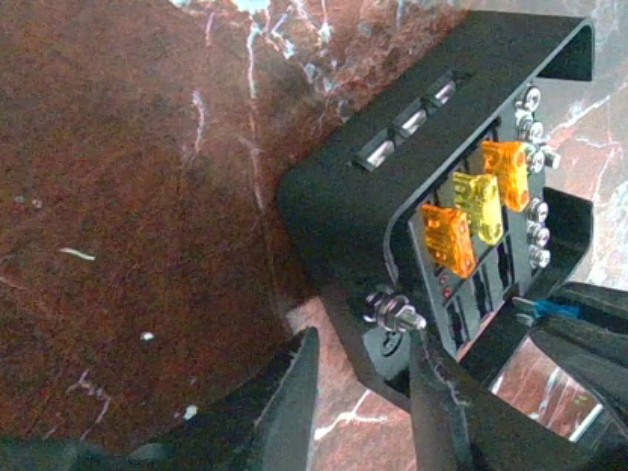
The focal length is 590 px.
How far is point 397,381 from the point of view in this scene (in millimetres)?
163

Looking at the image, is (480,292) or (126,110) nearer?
(126,110)

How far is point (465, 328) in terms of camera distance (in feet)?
0.53

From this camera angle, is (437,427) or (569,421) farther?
(569,421)

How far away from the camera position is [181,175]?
11.4cm

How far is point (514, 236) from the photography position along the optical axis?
0.16 meters

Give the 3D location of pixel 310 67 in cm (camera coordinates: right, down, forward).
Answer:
(0.0, -3.6, 12.8)

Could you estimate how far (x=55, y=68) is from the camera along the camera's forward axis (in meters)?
0.09

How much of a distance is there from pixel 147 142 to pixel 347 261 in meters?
0.05

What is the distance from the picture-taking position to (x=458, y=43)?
0.15 meters

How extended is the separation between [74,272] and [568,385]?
0.32 metres

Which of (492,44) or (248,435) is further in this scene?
(492,44)

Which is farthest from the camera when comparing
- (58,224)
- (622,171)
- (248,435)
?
(622,171)

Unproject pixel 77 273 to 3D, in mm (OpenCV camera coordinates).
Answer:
(-41, 7, 106)

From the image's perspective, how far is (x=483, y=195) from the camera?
5.22 inches

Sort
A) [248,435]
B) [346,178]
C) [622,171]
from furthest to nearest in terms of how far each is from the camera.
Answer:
1. [622,171]
2. [346,178]
3. [248,435]

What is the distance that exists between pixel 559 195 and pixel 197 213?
0.12 meters

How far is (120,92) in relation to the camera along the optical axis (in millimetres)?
102

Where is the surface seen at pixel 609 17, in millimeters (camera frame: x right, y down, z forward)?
(115, -85, 224)

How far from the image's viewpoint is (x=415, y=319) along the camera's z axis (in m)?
0.14

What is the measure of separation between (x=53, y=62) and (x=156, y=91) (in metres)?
0.02

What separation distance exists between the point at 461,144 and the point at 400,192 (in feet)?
0.06

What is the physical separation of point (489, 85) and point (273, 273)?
0.07m
